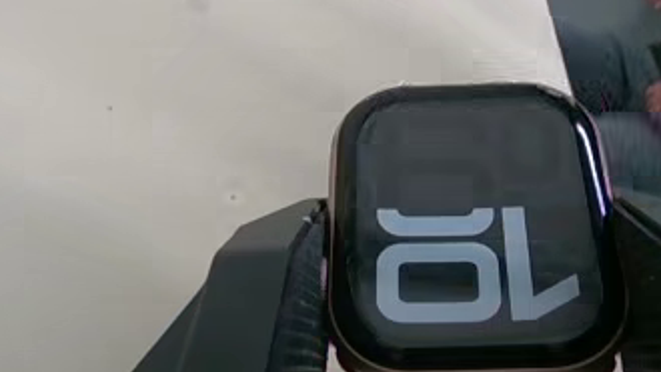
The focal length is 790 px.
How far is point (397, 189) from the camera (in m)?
0.099
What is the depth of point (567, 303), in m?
0.087
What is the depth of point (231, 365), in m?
0.065
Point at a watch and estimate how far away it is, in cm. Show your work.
Location: (477, 303)
Endpoints: (339, 358), (615, 351)
Size in the image = √((615 - 339)² + (358 - 351)²) = 276 px
Real size ≈ 3.0 cm
Depth = focal length × real size / size in the image = 790 × 3.0 / 276 = 8.6 cm
